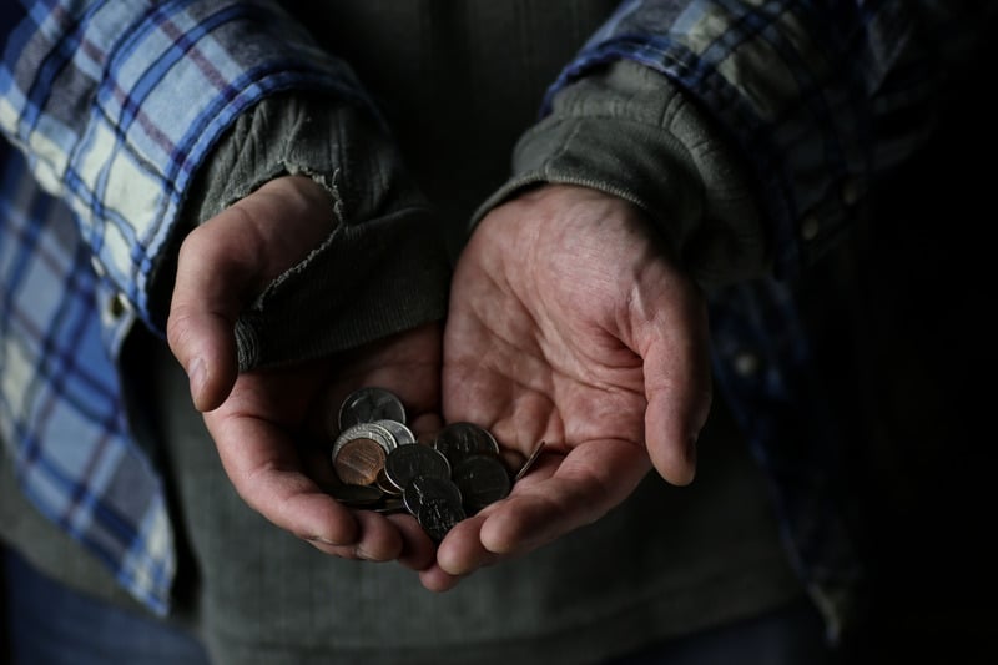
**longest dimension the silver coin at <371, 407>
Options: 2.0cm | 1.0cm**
2.0cm

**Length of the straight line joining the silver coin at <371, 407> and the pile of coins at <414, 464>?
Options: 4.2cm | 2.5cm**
2.5cm

